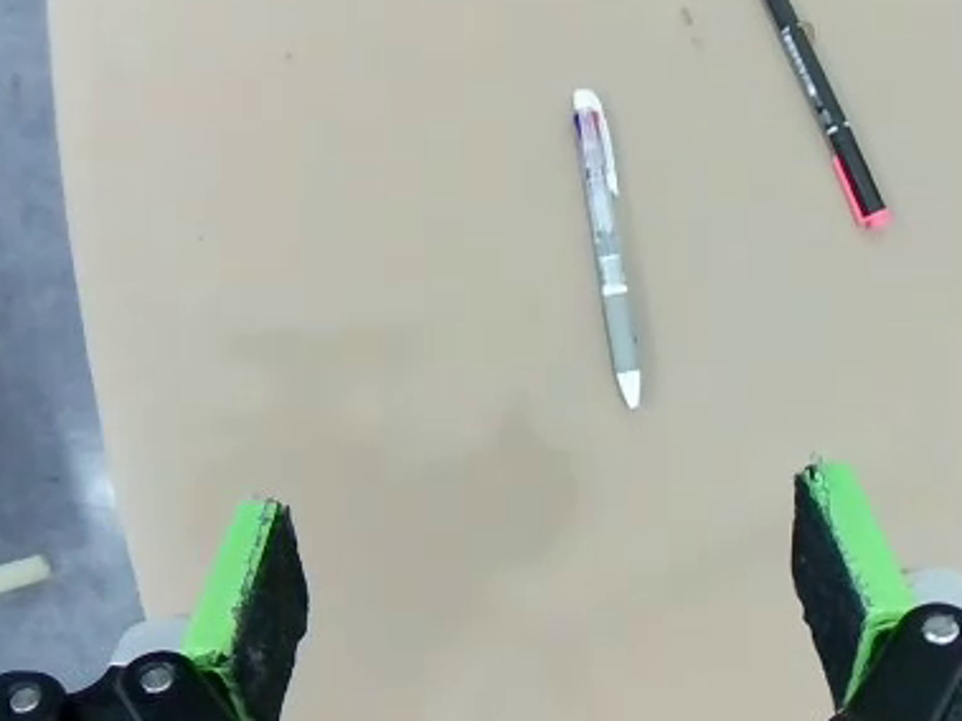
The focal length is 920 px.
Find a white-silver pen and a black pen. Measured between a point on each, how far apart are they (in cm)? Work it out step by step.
White-silver pen: pixel (592, 133), depth ≈ 40.3 cm
Black pen: pixel (851, 171), depth ≈ 39.6 cm
Offset in the image plane ≈ 11.9 cm
Depth offset = 40.3 - 39.6 = 0.7 cm
Total distance = √(offset in the image plane² + depth offset²) = √(11.9² + 0.7²) = 11.9 cm
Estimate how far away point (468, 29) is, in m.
0.42
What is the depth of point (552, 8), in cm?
42.1
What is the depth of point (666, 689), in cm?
38.4
